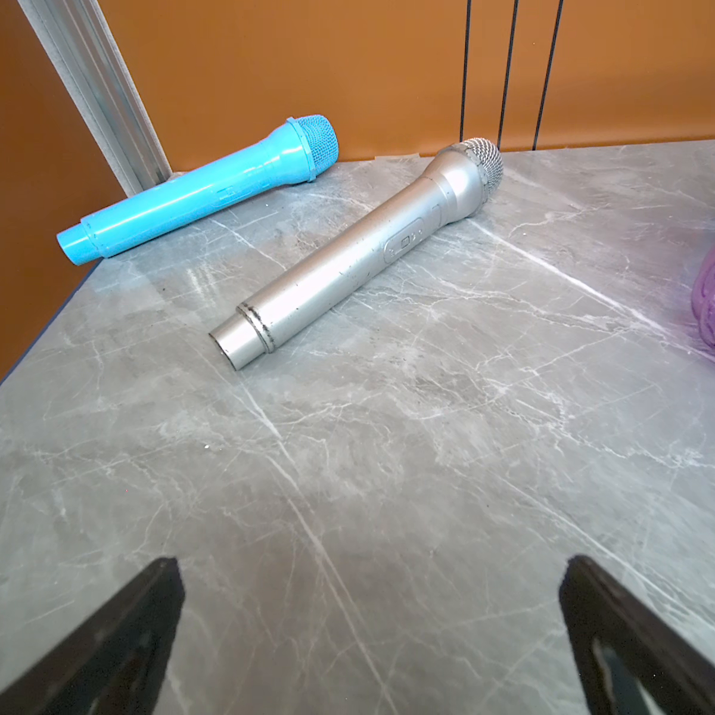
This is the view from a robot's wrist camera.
Is the end effector offset to the right relative to the blue microphone at pixel <297, 152>? (Y/N)
Y
which way does the blue microphone at pixel <297, 152> need to move to get to the silver microphone at pixel <460, 177>? left or right?
right
Hey, if I nudge the gripper 15 inches forward, are the fingertips going to end up past the blue microphone at pixel <297, 152>? (Y/N)
Y
Does a forward move of 5 inches leave the gripper's fingertips short of the silver microphone at pixel <460, 177>? (Y/N)
Y
